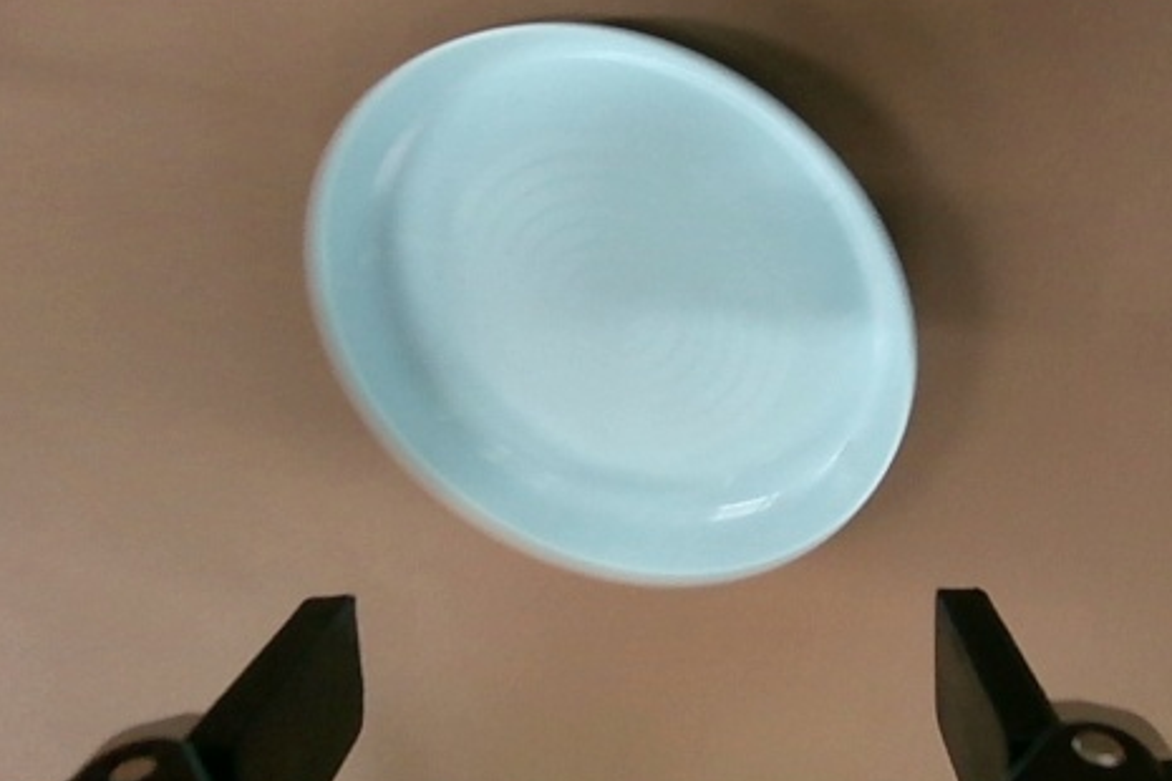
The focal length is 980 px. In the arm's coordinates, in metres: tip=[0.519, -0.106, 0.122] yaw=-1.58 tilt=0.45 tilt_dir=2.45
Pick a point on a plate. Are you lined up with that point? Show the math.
Plate: at (613, 311)
Spot straight below the gripper: (802, 271)
Error right in the image ≈ -0.058 m
Error up in the image ≈ -0.022 m
Image right, in the arm's axes = (cos(yaw), sin(yaw)) = (cos(-1.58), sin(-1.58)) = (-0.009, -1.000)
Image up, in the arm's axes = (-sin(yaw), cos(yaw)) = (1.000, -0.009)
Move = error right · image right + error up · image up = -0.058 · (-0.009, -1.000) + (-0.022) · (1.000, -0.009) = (-0.021, 0.058) m
Target = tip + move = (0.519, -0.106) + (-0.021, 0.058) = (0.498, -0.048) m
Distance to move = √((-0.021)² + 0.058²) = 0.062 m
Lined up (within 0.02 m)? 0.062 ≥ 0.02, so no
